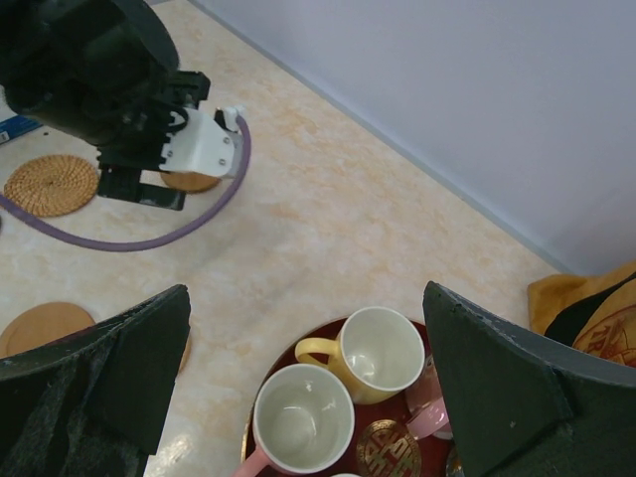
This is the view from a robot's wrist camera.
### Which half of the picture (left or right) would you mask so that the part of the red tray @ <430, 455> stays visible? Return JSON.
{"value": "left"}

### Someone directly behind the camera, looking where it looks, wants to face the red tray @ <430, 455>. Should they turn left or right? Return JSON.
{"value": "right"}

